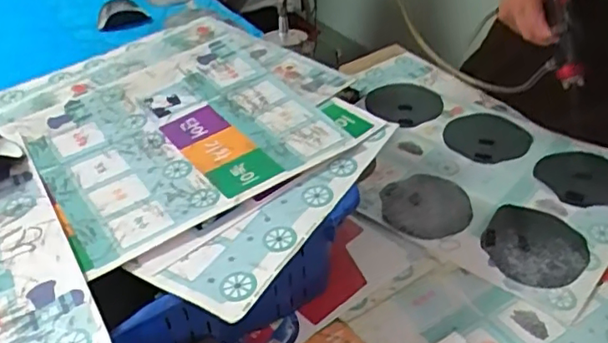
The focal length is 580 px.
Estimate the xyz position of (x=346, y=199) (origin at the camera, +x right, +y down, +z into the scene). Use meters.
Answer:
(0.053, 0.035, 0.730)

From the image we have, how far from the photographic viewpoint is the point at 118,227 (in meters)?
0.707

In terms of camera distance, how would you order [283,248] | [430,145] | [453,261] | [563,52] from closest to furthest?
[283,248]
[563,52]
[453,261]
[430,145]

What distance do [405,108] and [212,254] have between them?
2.106ft

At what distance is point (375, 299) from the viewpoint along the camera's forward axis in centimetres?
81.1

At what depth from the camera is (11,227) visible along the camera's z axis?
69.9cm

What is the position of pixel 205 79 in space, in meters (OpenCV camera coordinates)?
(-0.165, -0.155, 0.978)

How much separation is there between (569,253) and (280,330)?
43.9cm

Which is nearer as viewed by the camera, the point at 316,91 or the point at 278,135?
the point at 278,135

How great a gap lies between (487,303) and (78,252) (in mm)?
532

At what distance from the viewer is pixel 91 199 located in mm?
726

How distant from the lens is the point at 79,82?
0.982 m

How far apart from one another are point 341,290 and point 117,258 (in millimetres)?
323

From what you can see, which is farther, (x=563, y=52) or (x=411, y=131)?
(x=411, y=131)

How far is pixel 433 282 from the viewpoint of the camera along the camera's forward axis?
0.834 metres

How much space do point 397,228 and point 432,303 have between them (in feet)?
0.484

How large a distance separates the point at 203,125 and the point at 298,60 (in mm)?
247

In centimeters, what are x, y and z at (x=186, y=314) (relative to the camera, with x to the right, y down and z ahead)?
(-13.2, 16.1, 65.3)

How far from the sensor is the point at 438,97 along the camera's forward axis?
1.234m

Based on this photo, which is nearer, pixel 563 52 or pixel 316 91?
pixel 563 52

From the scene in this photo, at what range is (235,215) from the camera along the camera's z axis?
70.9cm

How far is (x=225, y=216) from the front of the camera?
70.5 cm

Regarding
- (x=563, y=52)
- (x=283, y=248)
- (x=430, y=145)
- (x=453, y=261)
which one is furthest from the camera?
(x=430, y=145)
